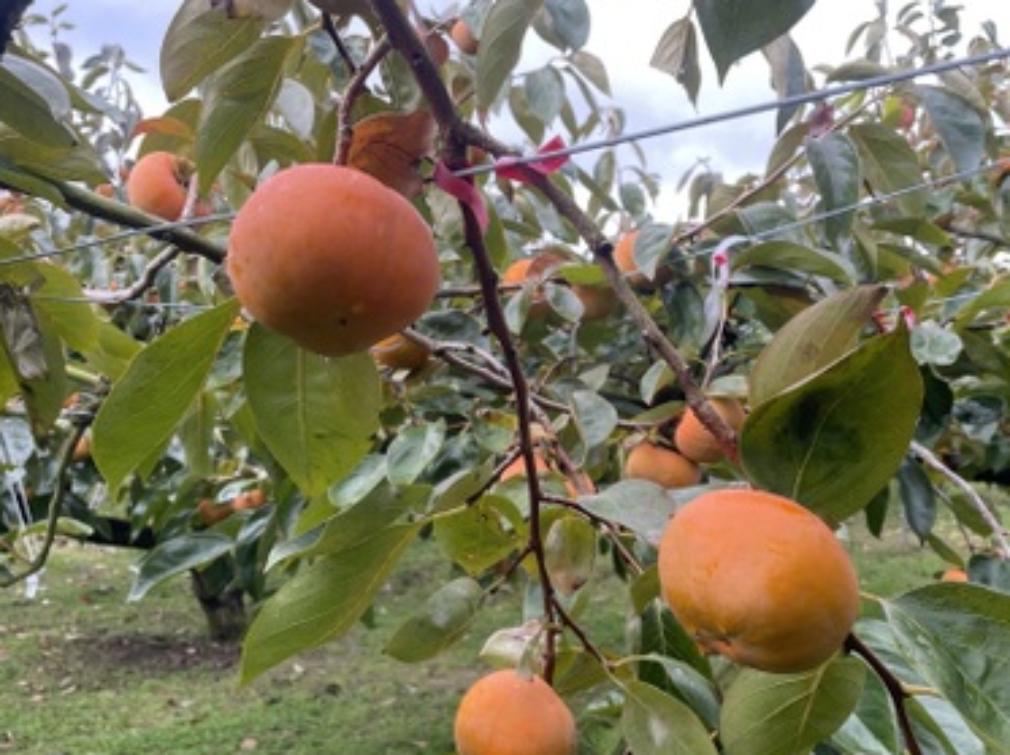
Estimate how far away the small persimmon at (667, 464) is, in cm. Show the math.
Edges: (625, 457), (701, 478)
True span ~ 8.2 cm
Apparent span = sqrt((701 - 625)**2 + (478 - 457)**2) = 79 px
Focal length ~ 1020 px
Depth = focal length * true span / apparent span = 1020 * 8.2 / 79 = 105.9 cm
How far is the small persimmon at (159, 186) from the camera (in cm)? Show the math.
Edges: (162, 150), (162, 220)
True span ~ 9.2 cm
Apparent span = 220 - 150 = 70 px
Depth = focal length * true span / apparent span = 1020 * 9.2 / 70 = 134.1 cm
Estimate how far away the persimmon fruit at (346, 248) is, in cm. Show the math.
Edges: (225, 260), (439, 260)
True span ~ 9.7 cm
Apparent span = 439 - 225 = 214 px
Depth = focal length * true span / apparent span = 1020 * 9.7 / 214 = 46.2 cm
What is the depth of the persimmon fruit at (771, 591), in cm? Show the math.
Edges: (659, 581), (858, 581)
True span ~ 8.7 cm
Apparent span = 858 - 659 = 199 px
Depth = focal length * true span / apparent span = 1020 * 8.7 / 199 = 44.6 cm
